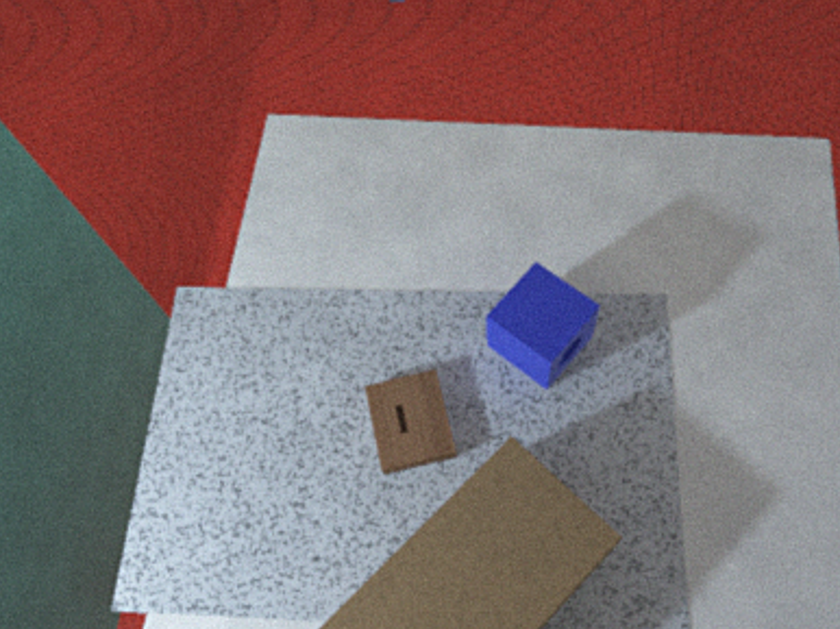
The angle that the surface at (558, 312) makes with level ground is 0°.
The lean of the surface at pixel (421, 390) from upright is 90°.
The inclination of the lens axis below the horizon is 64°.
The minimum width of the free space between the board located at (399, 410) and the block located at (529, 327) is 0.051 meters.
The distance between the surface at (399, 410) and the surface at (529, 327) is 0.131 meters.
